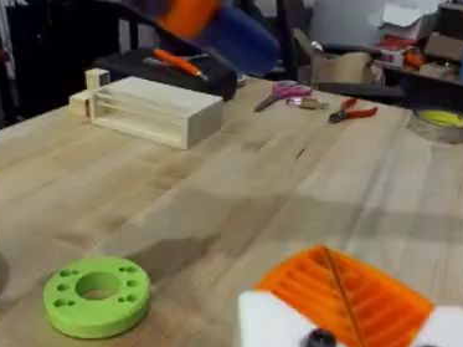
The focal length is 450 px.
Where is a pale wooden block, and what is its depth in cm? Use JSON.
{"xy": [149, 111], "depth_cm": 69.3}
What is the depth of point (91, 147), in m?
0.662
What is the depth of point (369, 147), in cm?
72.9
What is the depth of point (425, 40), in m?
1.997
